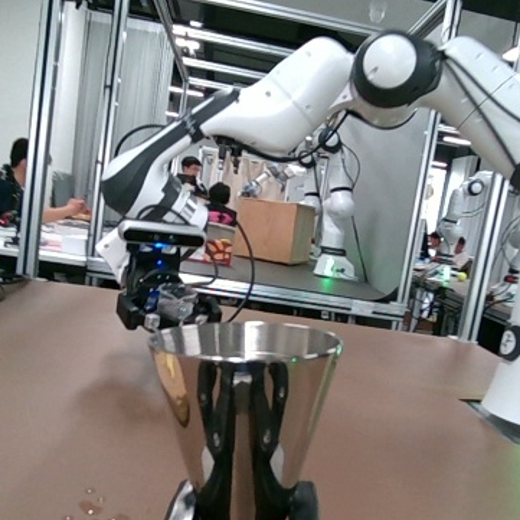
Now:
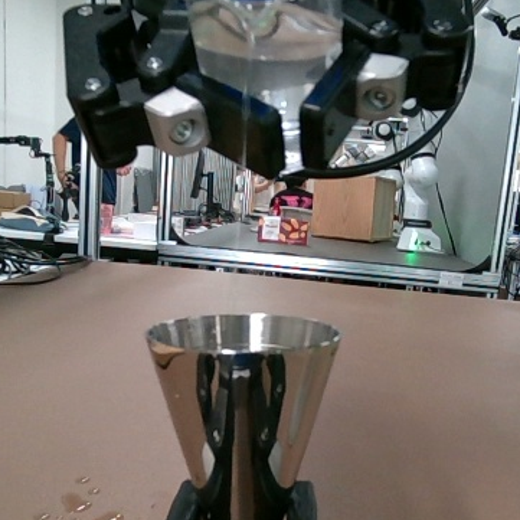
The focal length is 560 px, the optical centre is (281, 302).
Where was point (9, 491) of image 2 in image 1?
[35, 500]
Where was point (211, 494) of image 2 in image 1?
on the gripper
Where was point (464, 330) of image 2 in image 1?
[374, 362]
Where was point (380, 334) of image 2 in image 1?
hidden
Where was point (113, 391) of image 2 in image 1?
[90, 416]
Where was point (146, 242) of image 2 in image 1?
[74, 257]
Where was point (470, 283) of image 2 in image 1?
[379, 311]
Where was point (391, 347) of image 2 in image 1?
hidden
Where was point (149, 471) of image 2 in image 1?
[139, 484]
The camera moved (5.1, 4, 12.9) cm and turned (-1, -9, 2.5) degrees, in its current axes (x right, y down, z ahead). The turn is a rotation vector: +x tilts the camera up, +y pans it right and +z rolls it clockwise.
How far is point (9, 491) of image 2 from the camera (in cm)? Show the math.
In image 1: (35, 500)
Lens distortion: small
Without the rotation = (35, 500) rotated by (1, 9, -2.5) degrees = (143, 487)
Disparity in x = 143 - 9 = 134 px
Pixels from centre = 143 - 281 = -138 px
Depth = (focal length * move right - pixels from centre * move ahead) / disparity = (560 * 5.1 - (-138) * 12.9) / 134 = (2856 - (-1780.2)) / 134 = 4636.2 / 134 = 34.6 cm
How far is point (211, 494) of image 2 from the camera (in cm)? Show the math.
In image 1: it moves with the camera, so can't triangulate
Depth by eye ~ 12.2 cm
